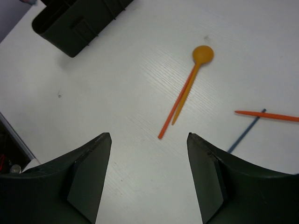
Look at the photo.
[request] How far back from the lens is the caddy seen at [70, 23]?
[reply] about 37.7 cm
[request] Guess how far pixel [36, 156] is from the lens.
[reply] about 41.4 cm
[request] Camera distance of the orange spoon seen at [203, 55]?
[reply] about 36.5 cm
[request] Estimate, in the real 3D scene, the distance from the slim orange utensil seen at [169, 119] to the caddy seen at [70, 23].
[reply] about 28.3 cm
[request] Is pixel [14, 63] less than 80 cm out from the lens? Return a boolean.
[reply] true
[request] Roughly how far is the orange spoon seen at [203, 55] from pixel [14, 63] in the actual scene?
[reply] about 49.3 cm
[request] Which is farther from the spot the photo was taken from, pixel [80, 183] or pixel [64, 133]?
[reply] pixel [64, 133]
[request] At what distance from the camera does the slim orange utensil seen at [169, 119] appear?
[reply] about 35.6 cm
